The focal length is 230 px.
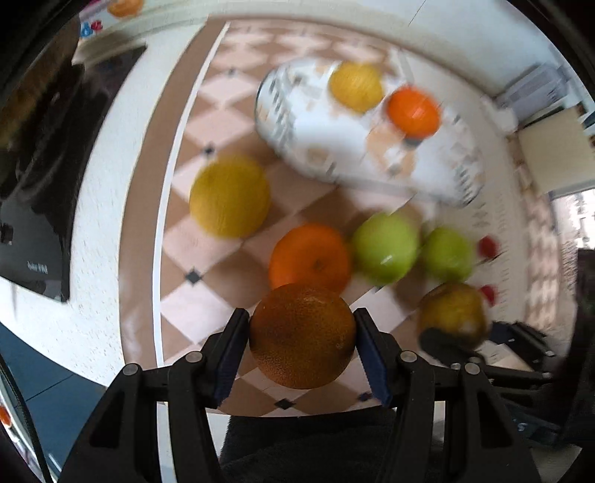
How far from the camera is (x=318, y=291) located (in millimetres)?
104

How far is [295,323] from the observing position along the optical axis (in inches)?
3.70

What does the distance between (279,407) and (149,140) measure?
305mm

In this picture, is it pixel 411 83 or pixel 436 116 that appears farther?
pixel 411 83

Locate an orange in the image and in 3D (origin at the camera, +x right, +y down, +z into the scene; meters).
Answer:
[413, 111], at (0.116, -0.144, 0.178)

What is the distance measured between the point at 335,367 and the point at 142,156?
255 millimetres

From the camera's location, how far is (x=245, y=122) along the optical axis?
0.658 ft

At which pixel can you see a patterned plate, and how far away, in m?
(293, 111), 0.200 m

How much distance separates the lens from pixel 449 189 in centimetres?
21.4

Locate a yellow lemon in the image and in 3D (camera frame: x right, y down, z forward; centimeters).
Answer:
(230, 196), at (-4.6, -3.7, 14.3)

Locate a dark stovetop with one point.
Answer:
(40, 156)

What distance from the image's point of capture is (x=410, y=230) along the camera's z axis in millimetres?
167

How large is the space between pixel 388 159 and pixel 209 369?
0.760 feet

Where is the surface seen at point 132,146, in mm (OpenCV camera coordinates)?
(-186, -118, 182)

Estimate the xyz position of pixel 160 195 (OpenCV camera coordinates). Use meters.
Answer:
(-0.133, -0.054, 0.184)

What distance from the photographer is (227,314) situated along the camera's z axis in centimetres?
18.5

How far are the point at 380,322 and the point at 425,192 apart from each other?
0.150 metres

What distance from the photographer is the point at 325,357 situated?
92mm

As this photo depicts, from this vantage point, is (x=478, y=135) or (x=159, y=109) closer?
(x=159, y=109)

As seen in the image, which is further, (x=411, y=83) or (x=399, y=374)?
(x=411, y=83)

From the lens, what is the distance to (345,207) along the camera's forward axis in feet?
0.679
